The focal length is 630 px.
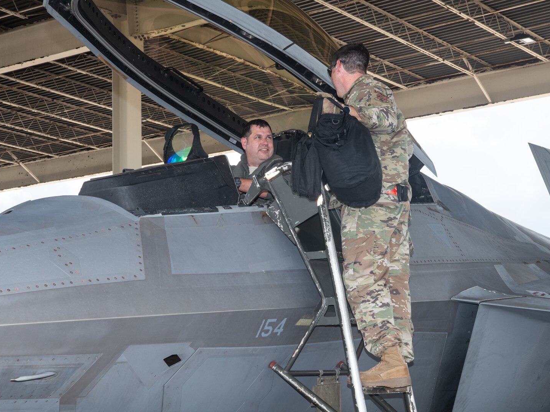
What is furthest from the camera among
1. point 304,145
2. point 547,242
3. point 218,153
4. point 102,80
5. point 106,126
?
point 106,126

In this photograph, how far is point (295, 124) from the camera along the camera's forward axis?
543cm

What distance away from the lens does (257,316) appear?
11.7 ft

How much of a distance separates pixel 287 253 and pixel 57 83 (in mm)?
16865

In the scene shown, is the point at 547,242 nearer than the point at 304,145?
No

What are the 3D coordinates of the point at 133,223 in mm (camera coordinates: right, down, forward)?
(-788, 97, 3517)

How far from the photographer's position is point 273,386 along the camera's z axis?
3.74 meters

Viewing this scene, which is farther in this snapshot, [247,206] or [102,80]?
[102,80]

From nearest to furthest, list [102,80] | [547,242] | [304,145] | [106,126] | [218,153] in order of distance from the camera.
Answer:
[304,145] → [218,153] → [547,242] → [102,80] → [106,126]

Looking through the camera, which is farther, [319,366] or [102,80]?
[102,80]

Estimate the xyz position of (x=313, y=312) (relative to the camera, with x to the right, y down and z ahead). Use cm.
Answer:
(23, 64, 378)

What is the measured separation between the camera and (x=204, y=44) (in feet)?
18.0

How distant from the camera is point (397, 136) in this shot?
3889 mm

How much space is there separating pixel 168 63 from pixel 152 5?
19.4 inches

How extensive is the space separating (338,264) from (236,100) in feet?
8.44

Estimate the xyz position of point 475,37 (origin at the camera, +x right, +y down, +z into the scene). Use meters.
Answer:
(5.25, -4.41, 16.61)

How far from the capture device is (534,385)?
4768mm

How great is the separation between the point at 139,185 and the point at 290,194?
36.7 inches

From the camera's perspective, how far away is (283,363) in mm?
3745

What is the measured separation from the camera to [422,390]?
447 centimetres

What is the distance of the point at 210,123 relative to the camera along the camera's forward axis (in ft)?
18.7

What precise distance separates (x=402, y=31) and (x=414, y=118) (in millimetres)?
4003

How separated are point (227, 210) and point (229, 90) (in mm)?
2113
